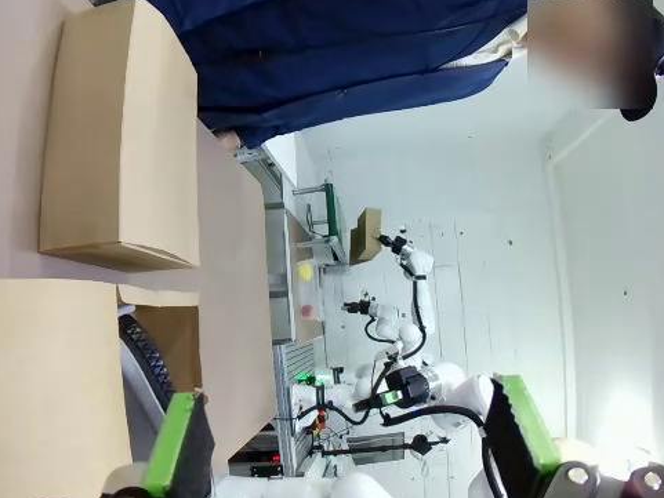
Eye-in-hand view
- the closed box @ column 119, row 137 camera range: 0.381 m
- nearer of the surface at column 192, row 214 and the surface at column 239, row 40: the surface at column 192, row 214
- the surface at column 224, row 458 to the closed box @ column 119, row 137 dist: 0.605 m
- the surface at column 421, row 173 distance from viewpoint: 3.673 m
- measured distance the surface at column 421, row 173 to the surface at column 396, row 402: 2.806 m
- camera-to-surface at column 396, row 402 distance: 1.070 m
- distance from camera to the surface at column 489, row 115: 3.318 m
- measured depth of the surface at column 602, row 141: 2.685 m
